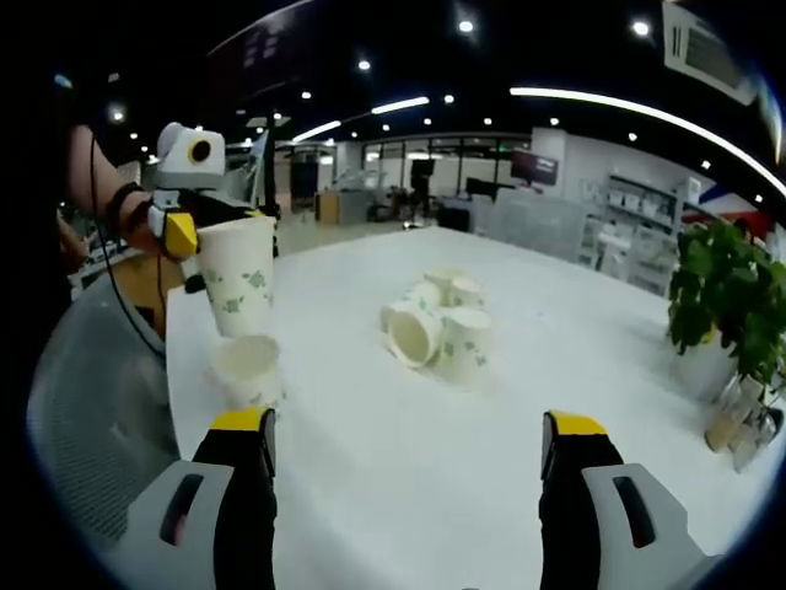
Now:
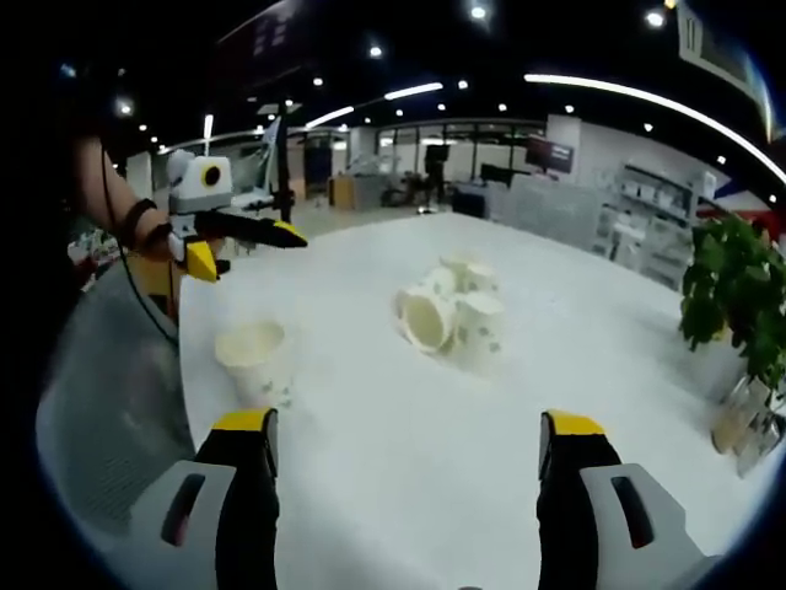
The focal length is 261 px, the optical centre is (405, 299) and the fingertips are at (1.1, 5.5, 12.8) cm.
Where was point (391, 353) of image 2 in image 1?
[376, 368]
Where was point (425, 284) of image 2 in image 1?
[410, 299]
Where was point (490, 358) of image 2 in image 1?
[477, 371]
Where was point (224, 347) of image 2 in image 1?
[209, 356]
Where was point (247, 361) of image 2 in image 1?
[235, 373]
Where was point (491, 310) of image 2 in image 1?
[477, 324]
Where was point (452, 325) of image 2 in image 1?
[438, 340]
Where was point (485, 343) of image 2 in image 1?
[472, 357]
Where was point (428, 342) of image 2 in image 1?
[413, 357]
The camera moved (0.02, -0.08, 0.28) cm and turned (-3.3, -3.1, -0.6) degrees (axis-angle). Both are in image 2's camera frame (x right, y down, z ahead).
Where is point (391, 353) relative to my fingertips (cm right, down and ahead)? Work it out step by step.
Same point in image 1: (376, 368)
Lens distortion: small
With the camera's turn undone = (376, 368) rotated by (3.3, 3.1, 0.6) degrees = (390, 352)
Shift in x = 390 - 391 = -1 px, too small to triangulate
Depth by eye ≈ 32.6 cm
Right of the camera ≈ -1.9 cm
Down from the camera ≈ 6.9 cm
Offset = (right, down, depth) - fingertips = (-1.9, 6.9, 32.6) - (1.1, 5.5, 12.8) = (-3.0, 1.4, 19.8) cm
Would the fingertips close on that exact spot? no
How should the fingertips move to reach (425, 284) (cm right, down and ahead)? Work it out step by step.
Same point in image 1: (410, 299)
Lens distortion: small
With the camera's turn undone = (410, 299) rotated by (3.3, 3.1, 0.6) degrees = (424, 284)
Shift in x = 424 - 425 = -1 px, too small to triangulate
Depth by eye ≈ 38.3 cm
Right of the camera = (x - centre x) × depth / focal length = (425 - 405) × 38.3 / 261 = 2.9 cm
Down from the camera = (y - centre y) × depth / focal length = (284 - 299) × 38.3 / 261 = -2.2 cm
Offset = (right, down, depth) - fingertips = (2.9, -2.2, 38.3) - (1.1, 5.5, 12.8) = (1.8, -7.7, 25.5) cm
Would the fingertips close on that exact spot? no
